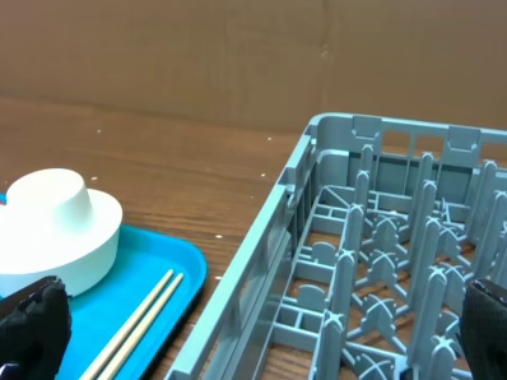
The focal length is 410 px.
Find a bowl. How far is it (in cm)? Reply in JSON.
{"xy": [47, 235], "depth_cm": 32.1}
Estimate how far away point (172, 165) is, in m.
0.559
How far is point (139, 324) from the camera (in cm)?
31.2
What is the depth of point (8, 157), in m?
0.576
